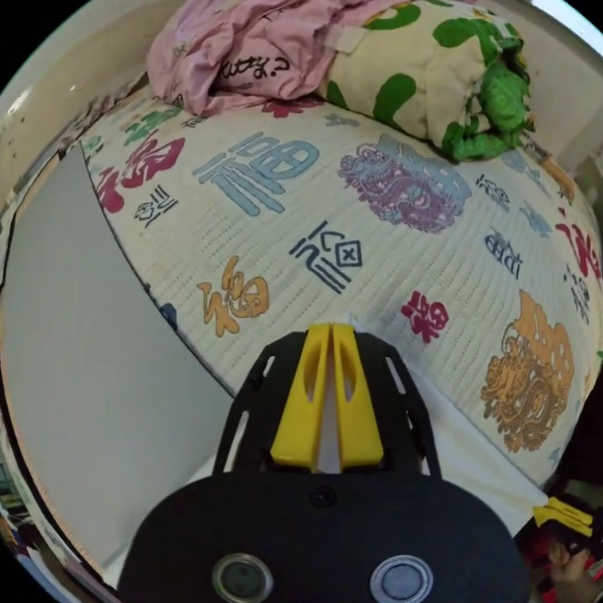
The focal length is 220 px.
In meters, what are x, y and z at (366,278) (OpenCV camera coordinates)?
(0.079, -0.029, 0.267)

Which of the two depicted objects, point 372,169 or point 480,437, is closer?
point 480,437

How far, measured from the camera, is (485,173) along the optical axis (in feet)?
1.137

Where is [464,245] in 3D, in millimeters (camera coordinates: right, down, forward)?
(247, -93, 283)

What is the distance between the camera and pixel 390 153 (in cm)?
34.4

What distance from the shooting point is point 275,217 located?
299 mm

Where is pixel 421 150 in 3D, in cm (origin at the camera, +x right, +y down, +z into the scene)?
(22.7, -31.0, 35.3)

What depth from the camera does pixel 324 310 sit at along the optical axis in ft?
0.839

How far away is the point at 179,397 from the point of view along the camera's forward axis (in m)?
0.224

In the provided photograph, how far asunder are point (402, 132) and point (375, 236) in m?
0.310

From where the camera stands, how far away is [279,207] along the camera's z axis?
12.01 inches

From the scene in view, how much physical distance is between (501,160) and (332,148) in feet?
1.577

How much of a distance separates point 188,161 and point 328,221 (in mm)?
305

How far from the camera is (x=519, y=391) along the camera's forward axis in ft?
0.689

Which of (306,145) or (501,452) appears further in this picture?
(306,145)

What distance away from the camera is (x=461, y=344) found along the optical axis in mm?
239

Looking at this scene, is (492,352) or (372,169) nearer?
(492,352)

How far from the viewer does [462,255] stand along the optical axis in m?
0.277

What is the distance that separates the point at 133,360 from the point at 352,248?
31.9cm

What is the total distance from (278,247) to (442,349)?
24.6 cm

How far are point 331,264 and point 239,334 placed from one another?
138 millimetres
